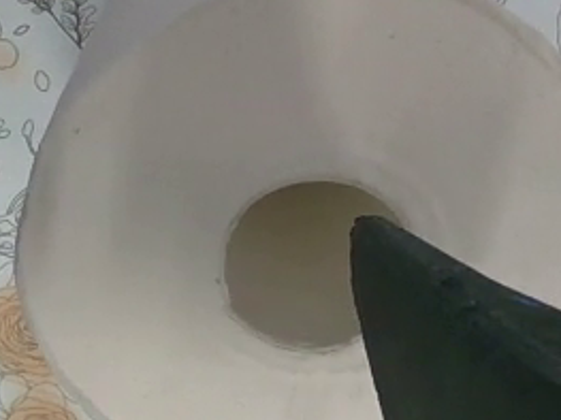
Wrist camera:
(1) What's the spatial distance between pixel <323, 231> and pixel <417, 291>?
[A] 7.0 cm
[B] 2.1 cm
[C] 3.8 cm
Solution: C
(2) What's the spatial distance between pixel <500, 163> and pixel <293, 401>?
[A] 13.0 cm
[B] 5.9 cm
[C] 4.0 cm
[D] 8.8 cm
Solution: B
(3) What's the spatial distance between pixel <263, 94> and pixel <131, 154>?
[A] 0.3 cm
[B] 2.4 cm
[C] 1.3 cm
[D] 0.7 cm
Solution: B
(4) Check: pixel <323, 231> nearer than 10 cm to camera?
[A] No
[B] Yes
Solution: A
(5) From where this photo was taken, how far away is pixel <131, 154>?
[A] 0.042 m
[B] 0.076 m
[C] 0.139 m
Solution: C
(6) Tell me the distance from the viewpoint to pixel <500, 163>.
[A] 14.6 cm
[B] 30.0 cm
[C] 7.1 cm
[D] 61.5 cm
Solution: A
